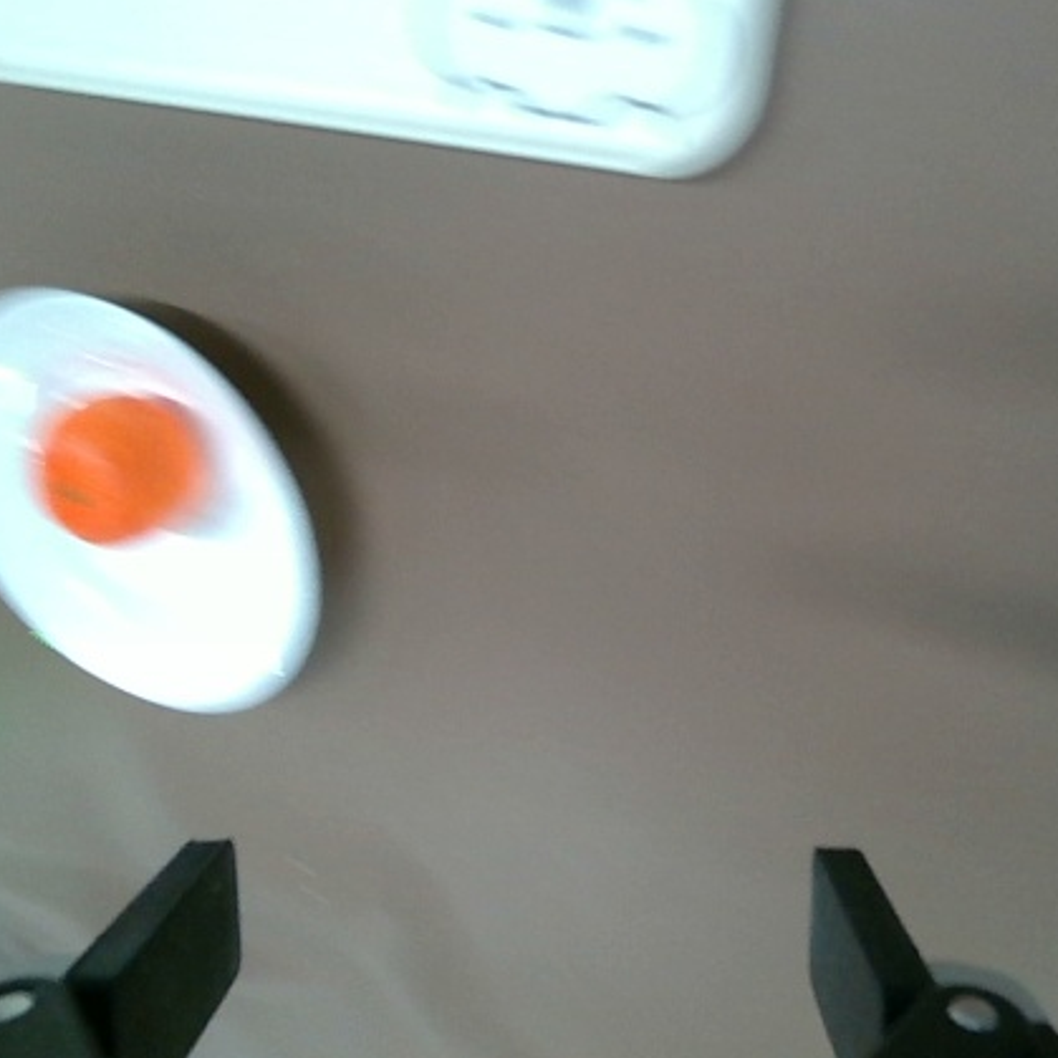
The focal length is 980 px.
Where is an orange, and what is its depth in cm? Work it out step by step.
Location: (117, 463)
Edge pixels: (38, 496), (205, 437)
Span in pixels = √((205 − 38)² + (496 − 437)²) = 177 px
Physical span ≈ 7.8 cm
Depth = focal length × physical span / span in pixels = 980 × 7.8 / 177 = 43.2 cm
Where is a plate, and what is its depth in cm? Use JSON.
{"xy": [215, 617], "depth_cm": 51.2}
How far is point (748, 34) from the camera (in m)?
0.327
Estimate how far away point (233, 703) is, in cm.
50.7
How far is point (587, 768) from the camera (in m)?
0.484
